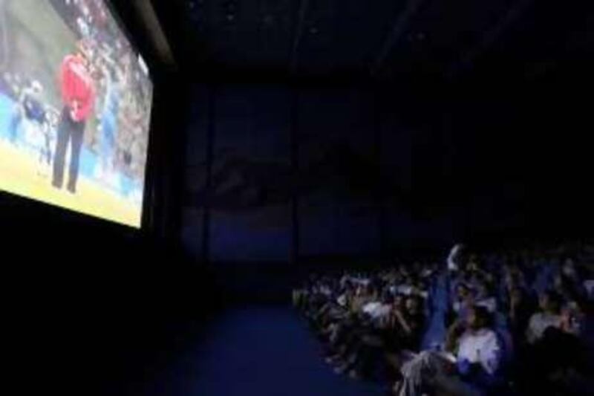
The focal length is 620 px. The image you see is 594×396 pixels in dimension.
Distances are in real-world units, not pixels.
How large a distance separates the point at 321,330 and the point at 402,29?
628cm

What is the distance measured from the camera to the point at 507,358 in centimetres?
400

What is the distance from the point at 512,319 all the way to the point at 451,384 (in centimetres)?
130

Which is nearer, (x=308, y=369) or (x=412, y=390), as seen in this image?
(x=412, y=390)

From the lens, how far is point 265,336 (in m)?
8.31

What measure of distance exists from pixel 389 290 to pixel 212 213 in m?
7.07

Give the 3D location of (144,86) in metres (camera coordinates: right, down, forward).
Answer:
(-2.31, -1.68, 9.44)

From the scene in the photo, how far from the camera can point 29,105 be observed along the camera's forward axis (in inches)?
167

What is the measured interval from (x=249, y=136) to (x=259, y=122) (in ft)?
1.28

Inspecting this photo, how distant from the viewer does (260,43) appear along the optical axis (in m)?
12.2

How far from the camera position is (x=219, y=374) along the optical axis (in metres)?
5.58

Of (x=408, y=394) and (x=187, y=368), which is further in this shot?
(x=187, y=368)

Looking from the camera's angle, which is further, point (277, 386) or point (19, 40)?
point (277, 386)

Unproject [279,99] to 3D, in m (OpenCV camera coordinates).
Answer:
(-0.40, -2.22, 14.15)

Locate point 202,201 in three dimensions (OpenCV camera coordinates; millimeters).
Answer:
(-2061, 81, 13578)

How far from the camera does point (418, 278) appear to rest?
27.8ft

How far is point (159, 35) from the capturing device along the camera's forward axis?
11.1 metres

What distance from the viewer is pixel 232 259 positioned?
13422 mm

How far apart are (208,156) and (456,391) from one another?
34.5ft

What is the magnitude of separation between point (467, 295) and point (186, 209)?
30.0 ft

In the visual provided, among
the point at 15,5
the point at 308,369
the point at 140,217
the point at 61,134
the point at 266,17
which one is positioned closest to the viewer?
the point at 15,5

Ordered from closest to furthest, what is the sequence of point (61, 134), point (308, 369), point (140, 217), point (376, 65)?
point (61, 134) < point (308, 369) < point (140, 217) < point (376, 65)

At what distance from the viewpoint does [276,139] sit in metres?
13.9
